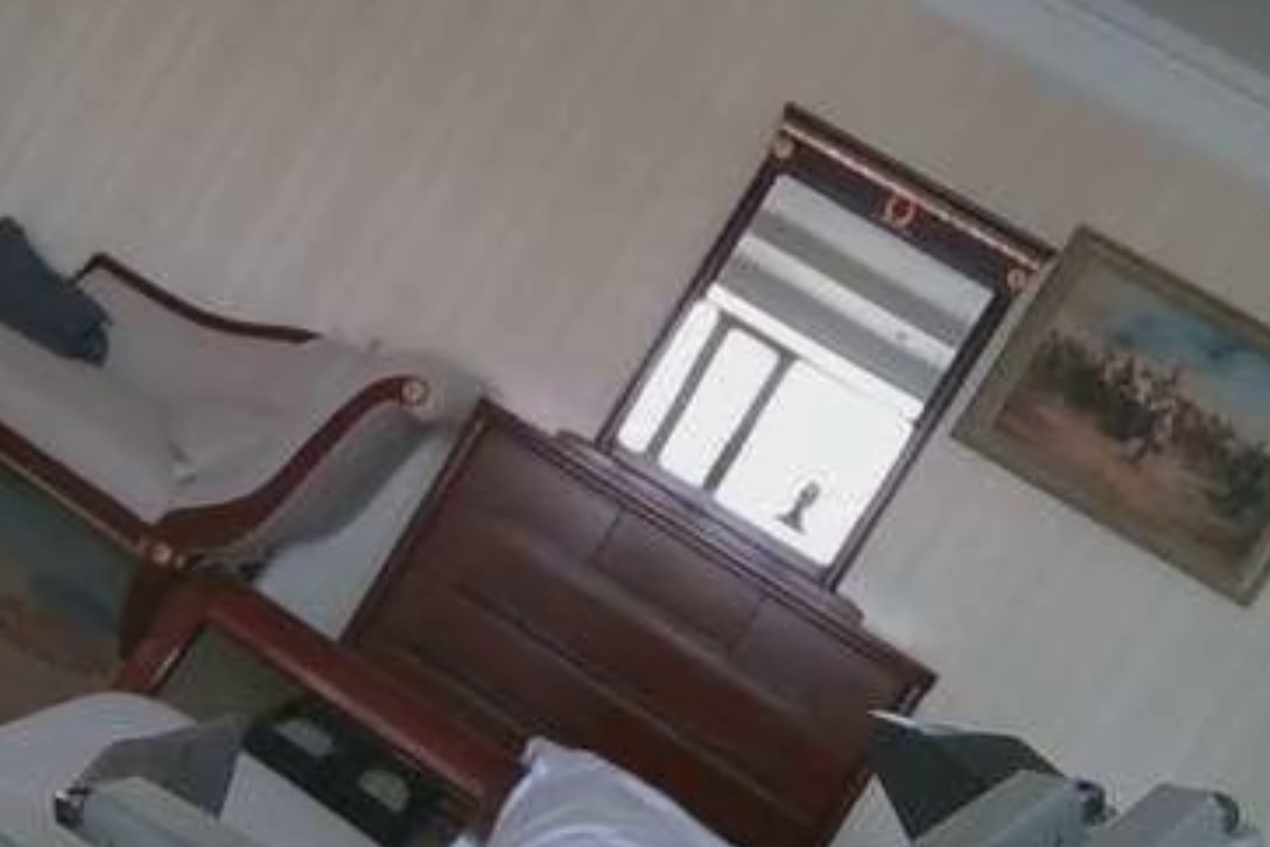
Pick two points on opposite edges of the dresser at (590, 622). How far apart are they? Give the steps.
Physical span: about 111.0 cm
Edges: (416, 519), (862, 782)
Apparent span = sqrt((862 - 416)^2 + (782 - 519)^2) = 518 px
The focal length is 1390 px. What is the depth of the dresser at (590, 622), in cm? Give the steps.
Distance = focal length * physical span / apparent span = 1390 * 111.0 / 518 = 297.9 cm
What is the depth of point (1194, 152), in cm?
328.4
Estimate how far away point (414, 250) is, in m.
3.576
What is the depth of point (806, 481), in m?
3.377
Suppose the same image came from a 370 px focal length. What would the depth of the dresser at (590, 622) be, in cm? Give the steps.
Distance = focal length * physical span / apparent span = 370 * 111.0 / 518 = 79.3 cm
